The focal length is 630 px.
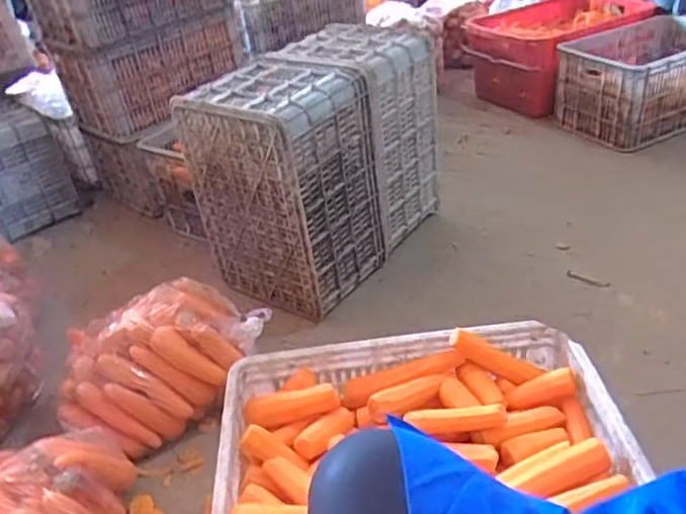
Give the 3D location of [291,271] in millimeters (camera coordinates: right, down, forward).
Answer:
(-116, 33, 1426)

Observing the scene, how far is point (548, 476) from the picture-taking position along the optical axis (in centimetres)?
78.7

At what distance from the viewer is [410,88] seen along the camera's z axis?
166.1cm

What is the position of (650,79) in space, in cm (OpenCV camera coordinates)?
(93.3, -53.9, 190.9)

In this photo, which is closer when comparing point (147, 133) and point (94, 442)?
point (94, 442)

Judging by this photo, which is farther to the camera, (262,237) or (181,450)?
(262,237)

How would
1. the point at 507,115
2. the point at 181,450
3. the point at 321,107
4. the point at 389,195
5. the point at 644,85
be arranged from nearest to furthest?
the point at 181,450 → the point at 321,107 → the point at 389,195 → the point at 644,85 → the point at 507,115

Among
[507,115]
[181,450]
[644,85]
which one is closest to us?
[181,450]

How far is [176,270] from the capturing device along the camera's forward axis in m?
2.00

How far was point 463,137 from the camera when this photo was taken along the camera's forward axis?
2493mm

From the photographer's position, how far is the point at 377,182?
5.133 feet

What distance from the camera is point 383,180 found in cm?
158.4

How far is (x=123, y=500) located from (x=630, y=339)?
1.02m

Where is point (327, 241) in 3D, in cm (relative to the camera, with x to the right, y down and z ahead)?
(-3.6, -3.6, 144.0)

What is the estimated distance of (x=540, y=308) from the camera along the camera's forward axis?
1431 millimetres

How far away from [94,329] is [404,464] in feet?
3.11

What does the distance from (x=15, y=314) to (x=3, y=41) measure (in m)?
1.48

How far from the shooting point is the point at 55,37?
1.86 metres

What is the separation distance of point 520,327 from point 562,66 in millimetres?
1605

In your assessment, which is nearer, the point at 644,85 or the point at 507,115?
the point at 644,85

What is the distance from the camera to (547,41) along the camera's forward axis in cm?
242.1

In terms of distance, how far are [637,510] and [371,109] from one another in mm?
1232

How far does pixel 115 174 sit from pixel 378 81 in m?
1.08
